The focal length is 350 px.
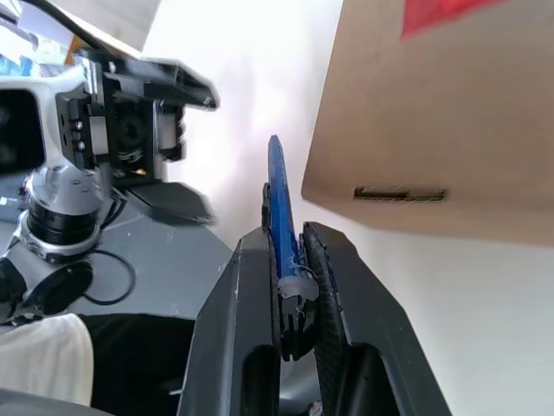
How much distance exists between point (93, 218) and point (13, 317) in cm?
12.0

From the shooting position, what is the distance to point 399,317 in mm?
63

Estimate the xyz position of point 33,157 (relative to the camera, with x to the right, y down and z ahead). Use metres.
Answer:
(-0.128, -0.027, 0.180)

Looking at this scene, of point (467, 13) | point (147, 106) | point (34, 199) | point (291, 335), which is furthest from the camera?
point (34, 199)

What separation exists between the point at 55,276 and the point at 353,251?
0.328m

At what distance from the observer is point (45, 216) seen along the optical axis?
0.958ft

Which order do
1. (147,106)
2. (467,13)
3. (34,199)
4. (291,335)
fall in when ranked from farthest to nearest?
1. (34,199)
2. (147,106)
3. (467,13)
4. (291,335)

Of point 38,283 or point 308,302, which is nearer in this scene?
point 308,302

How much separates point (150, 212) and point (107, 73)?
7.3 cm

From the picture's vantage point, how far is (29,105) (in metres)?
0.175

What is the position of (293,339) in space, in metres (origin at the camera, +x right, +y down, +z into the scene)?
(0.003, 0.026, 0.068)

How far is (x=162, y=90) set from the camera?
6.35 inches

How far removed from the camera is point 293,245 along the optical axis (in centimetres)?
8.6

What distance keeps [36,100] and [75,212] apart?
0.139 meters

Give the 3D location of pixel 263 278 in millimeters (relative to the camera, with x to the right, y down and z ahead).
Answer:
(-3, 14, 69)

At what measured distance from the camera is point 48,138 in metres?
0.187

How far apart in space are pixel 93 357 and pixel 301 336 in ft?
2.583

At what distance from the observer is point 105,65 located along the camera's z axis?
6.74 inches

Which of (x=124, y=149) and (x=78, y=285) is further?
(x=78, y=285)

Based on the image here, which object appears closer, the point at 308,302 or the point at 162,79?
the point at 308,302

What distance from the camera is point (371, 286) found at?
0.068 metres

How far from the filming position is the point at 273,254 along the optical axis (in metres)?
0.078
